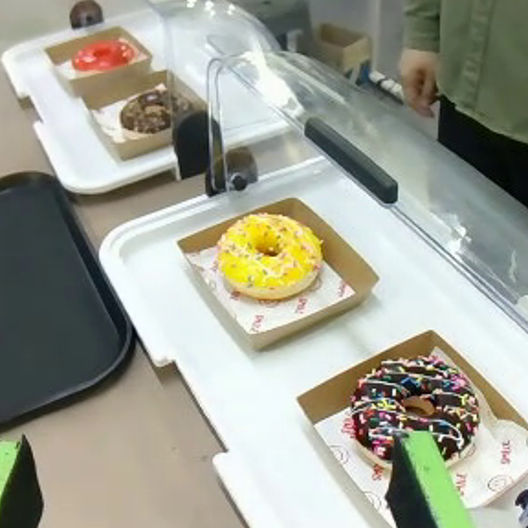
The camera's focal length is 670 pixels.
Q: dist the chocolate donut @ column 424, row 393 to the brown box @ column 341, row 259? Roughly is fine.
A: about 164 mm
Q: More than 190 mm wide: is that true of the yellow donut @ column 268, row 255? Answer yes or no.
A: no
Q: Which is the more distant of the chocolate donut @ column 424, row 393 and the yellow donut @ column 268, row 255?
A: the yellow donut
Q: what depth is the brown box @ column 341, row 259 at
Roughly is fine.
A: about 584 mm
